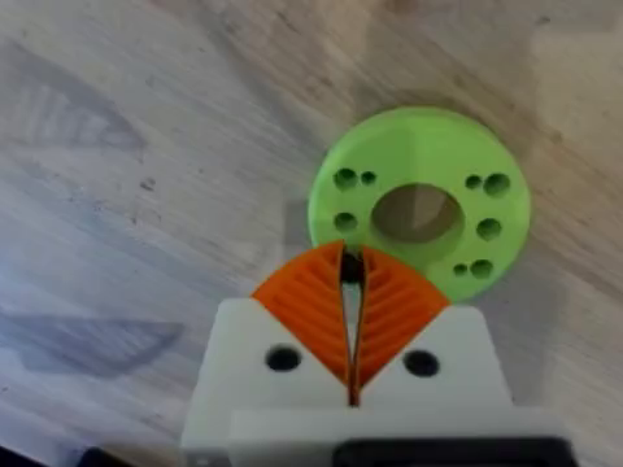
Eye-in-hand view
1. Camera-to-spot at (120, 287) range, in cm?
25.2
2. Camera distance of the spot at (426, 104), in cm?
18.4
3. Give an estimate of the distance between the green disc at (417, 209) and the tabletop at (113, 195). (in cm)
13.9
